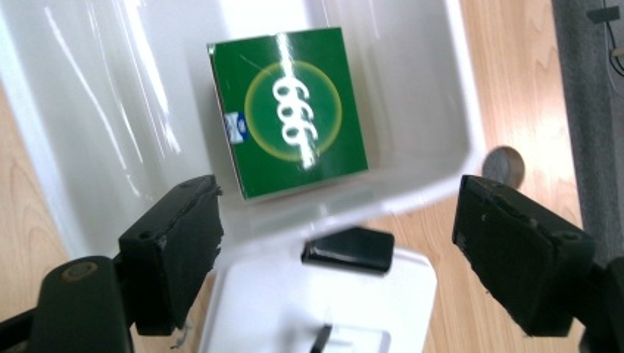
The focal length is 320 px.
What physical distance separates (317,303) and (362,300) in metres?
0.037

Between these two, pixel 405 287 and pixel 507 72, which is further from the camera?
pixel 507 72

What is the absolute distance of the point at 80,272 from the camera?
0.200 ft

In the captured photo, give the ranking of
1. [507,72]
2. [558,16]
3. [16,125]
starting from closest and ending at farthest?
1. [16,125]
2. [507,72]
3. [558,16]

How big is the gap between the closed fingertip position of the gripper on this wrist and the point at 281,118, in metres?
0.074

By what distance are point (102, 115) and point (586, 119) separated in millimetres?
1400

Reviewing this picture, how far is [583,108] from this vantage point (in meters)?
1.083

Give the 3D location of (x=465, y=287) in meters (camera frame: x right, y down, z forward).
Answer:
(0.147, 0.106, 0.304)

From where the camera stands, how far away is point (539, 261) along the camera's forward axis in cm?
6.6

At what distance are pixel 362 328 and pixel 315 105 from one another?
0.184 m

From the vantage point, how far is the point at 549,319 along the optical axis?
68 mm

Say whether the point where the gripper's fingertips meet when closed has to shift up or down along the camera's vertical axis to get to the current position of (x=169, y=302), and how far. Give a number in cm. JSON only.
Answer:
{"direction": "down", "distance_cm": 2.1}

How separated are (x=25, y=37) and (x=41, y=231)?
0.436 feet

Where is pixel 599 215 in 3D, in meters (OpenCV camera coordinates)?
(1.026, 0.140, 1.130)

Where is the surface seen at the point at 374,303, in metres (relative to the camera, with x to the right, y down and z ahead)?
(0.050, 0.102, 0.254)

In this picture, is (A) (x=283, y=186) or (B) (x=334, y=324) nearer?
(A) (x=283, y=186)

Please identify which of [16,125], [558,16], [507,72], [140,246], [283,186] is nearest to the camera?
[140,246]

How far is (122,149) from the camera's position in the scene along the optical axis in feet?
0.759

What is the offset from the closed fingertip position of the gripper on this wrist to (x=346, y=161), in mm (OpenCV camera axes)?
(11, -15, 66)

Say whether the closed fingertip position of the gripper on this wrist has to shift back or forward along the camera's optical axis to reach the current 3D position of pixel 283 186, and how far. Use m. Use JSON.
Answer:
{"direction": "forward", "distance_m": 0.061}

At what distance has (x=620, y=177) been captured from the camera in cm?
113.8

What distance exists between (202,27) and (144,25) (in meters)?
0.040

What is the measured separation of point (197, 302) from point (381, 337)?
0.494 ft

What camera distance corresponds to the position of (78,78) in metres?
0.223

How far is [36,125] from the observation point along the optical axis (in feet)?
0.718

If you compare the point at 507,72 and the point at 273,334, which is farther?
the point at 507,72

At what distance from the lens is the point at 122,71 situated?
228mm
